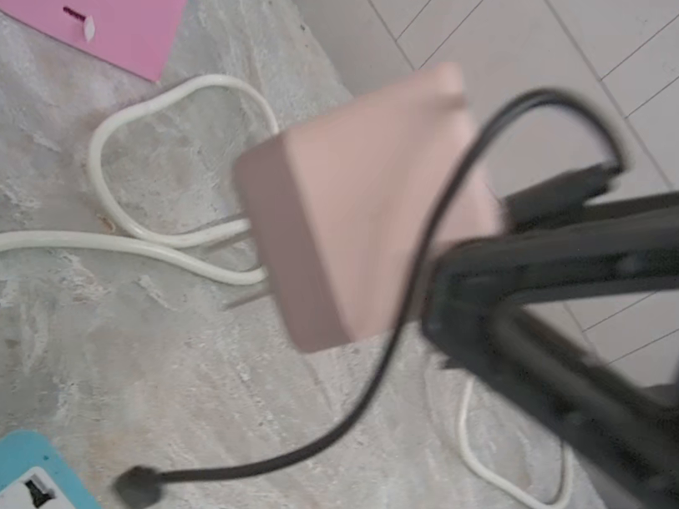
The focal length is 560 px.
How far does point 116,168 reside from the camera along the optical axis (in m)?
0.308

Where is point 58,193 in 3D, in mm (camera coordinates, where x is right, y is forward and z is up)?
(-138, 274, 27)

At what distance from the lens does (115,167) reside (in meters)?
0.308

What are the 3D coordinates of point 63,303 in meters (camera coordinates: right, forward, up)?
(-0.124, 0.244, -0.021)

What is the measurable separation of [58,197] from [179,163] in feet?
0.282

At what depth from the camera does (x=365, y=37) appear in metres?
0.632

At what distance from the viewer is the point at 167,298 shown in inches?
11.21

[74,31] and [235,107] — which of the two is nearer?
[74,31]

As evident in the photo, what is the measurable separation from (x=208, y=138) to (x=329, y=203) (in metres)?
0.283

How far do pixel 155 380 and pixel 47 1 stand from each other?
0.204 metres

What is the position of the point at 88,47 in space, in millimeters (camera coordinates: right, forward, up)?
(-146, 336, 109)

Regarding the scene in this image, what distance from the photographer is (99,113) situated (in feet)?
1.054

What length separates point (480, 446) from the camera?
41.5 cm

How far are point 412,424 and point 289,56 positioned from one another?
311 mm

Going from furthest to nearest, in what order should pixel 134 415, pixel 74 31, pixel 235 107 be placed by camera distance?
1. pixel 235 107
2. pixel 74 31
3. pixel 134 415

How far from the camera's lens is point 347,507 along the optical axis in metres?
0.294

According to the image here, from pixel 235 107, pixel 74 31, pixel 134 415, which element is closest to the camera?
pixel 134 415

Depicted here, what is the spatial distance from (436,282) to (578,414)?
0.033m

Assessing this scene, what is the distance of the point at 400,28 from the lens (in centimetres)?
61.4

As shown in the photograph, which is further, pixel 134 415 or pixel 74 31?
pixel 74 31

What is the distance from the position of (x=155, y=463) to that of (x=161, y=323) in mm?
69

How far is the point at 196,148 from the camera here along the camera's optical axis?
36.2 centimetres
